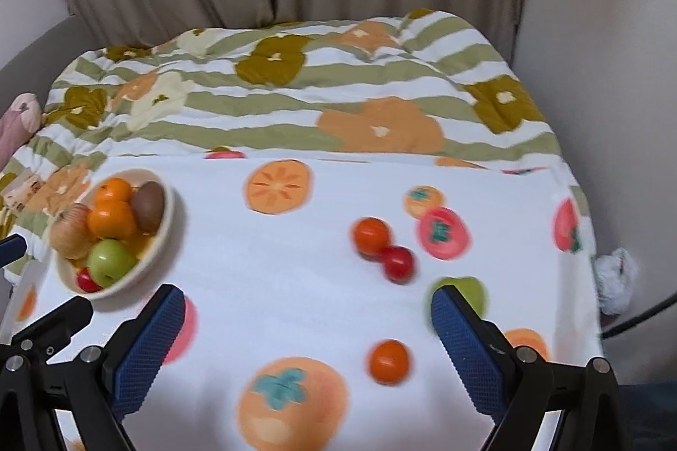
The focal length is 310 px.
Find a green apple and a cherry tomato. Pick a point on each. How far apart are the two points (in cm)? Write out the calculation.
Green apple: at (109, 261), depth ~ 27.3 cm
Cherry tomato: at (369, 234), depth ~ 27.8 cm
Difference in the image plane ~ 26.6 cm
Depth difference = 27.8 - 27.3 = 0.5 cm
Distance = sqrt(difference in the image plane**2 + depth difference**2) = sqrt(26.6**2 + 0.5**2) = 26.6 cm
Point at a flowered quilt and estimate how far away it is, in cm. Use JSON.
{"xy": [417, 88], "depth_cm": 70.0}
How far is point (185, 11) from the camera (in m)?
1.125
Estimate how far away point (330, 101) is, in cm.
75.5
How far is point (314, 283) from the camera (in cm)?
28.7
